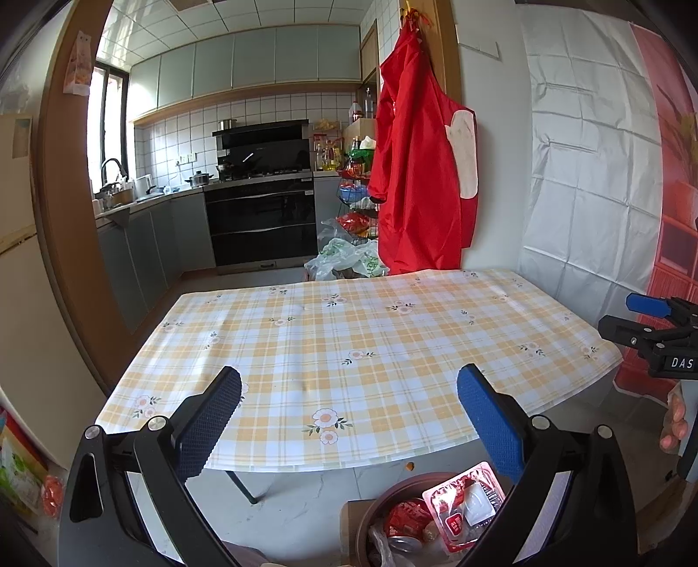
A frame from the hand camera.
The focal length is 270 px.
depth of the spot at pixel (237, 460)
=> About 311 mm
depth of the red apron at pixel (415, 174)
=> About 734 mm
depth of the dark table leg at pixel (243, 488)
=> About 553 mm
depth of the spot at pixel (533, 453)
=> About 53 mm
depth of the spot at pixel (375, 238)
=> About 1626 mm
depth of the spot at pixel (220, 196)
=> About 1906 mm
